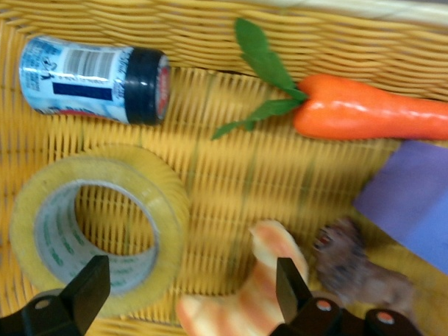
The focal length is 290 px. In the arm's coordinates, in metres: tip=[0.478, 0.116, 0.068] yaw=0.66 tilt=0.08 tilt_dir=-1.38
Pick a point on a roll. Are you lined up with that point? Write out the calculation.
Roll: at (98, 229)
Going straight down, the gripper lands at: (203, 219)
Gap right in the image ≈ -0.088 m
Gap up in the image ≈ -0.010 m
Image right, in the arm's axes = (cos(yaw), sin(yaw)) = (cos(0.66), sin(0.66)) = (0.790, 0.613)
Image up, in the arm's axes = (-sin(yaw), cos(yaw)) = (-0.613, 0.790)
Move = gap right × image right + gap up × image up = -0.088 × (0.790, 0.613) + (-0.010) × (-0.613, 0.790) = (-0.063, -0.062) m
Target = tip + move = (0.478, 0.116) + (-0.063, -0.062) = (0.415, 0.054) m
Length of the move = √((-0.063)² + (-0.062)²) = 0.088 m
Lined up (within 0.02 m)? 0.088 ≥ 0.02, so no
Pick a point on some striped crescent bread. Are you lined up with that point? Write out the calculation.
Striped crescent bread: at (254, 292)
Going straight down, the gripper lands at: (203, 219)
Gap right in the image ≈ 0.039 m
Gap up in the image ≈ -0.048 m
Image right, in the arm's axes = (cos(yaw), sin(yaw)) = (cos(0.66), sin(0.66)) = (0.790, 0.613)
Image up, in the arm's axes = (-sin(yaw), cos(yaw)) = (-0.613, 0.790)
Move = gap right × image right + gap up × image up = 0.039 × (0.790, 0.613) + (-0.048) × (-0.613, 0.790) = (0.060, -0.014) m
Target = tip + move = (0.478, 0.116) + (0.060, -0.014) = (0.538, 0.102) m
Length of the move = √(0.060² + (-0.014)²) = 0.062 m
Lined up (within 0.02 m)? 0.062 ≥ 0.02, so no
